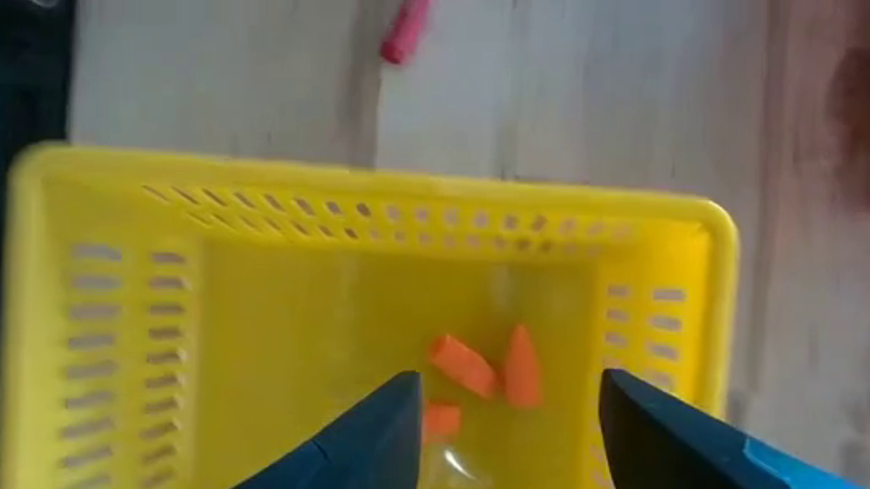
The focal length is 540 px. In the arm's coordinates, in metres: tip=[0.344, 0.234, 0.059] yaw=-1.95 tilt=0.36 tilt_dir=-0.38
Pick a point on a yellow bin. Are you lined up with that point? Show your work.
Yellow bin: pixel (234, 287)
Where the gripper would land: (501, 359)
Error right in the picture: about -0.083 m
Error up in the picture: about 0.022 m
Picture right, in the arm's axes = (cos(yaw), sin(yaw)) = (cos(-1.95), sin(-1.95)) = (-0.370, -0.929)
Picture up, in the arm's axes = (-sin(yaw), cos(yaw)) = (0.929, -0.370)
Move = error right * picture right + error up * picture up = -0.083 * (-0.370, -0.929) + 0.022 * (0.929, -0.370) = (0.051, 0.069) m
Goal = tip + move = (0.344, 0.234) + (0.051, 0.069) = (0.395, 0.303) m
Distance to move = sqrt(0.051^2 + 0.069^2) = 0.086 m
Lined up (within 0.02 m)? 0.086 >= 0.02, so no
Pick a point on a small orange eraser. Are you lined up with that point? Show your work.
Small orange eraser: pixel (443, 416)
Where the gripper would land: (501, 359)
Error right in the picture: about -0.018 m
Error up in the picture: about -0.017 m
Picture right, in the arm's axes = (cos(yaw), sin(yaw)) = (cos(-1.95), sin(-1.95)) = (-0.370, -0.929)
Picture up, in the arm's axes = (-sin(yaw), cos(yaw)) = (0.929, -0.370)
Move = error right * picture right + error up * picture up = -0.018 * (-0.370, -0.929) + (-0.017) * (0.929, -0.370) = (-0.009, 0.023) m
Goal = tip + move = (0.344, 0.234) + (-0.009, 0.023) = (0.335, 0.257) m
Distance to move = sqrt((-0.009)^2 + 0.023^2) = 0.025 m
Lined up (within 0.02 m)? 0.025 >= 0.02, so no
